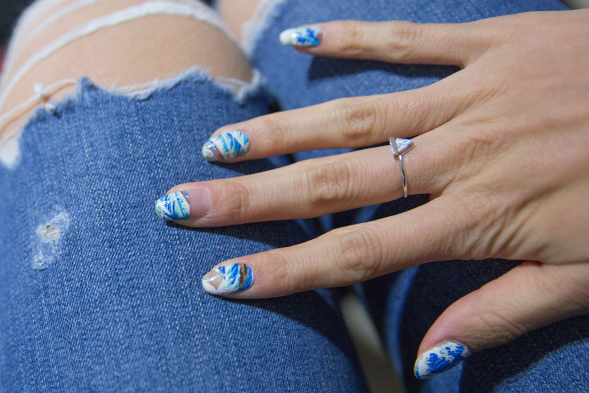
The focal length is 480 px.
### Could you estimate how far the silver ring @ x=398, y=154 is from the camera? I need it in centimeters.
It's 14.9 cm away.

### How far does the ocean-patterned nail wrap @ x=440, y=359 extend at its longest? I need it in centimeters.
About 1.7 cm.

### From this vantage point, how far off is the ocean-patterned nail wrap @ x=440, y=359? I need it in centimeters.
Roughly 14.1 cm from the viewpoint.

